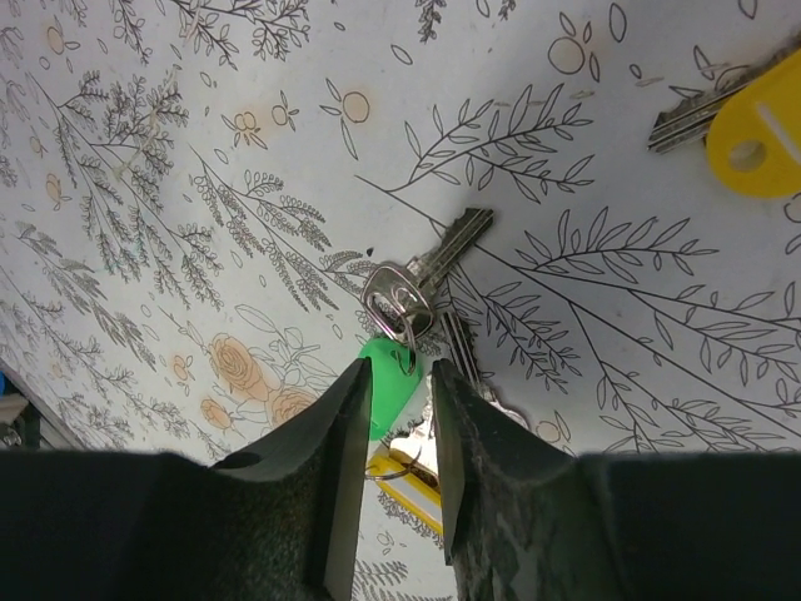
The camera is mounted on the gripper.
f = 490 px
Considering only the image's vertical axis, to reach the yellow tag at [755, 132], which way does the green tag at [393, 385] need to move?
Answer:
Up
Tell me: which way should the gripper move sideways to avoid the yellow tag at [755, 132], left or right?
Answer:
Left
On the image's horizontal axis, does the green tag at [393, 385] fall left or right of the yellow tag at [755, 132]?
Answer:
Left
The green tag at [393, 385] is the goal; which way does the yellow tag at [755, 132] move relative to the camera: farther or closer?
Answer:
Farther
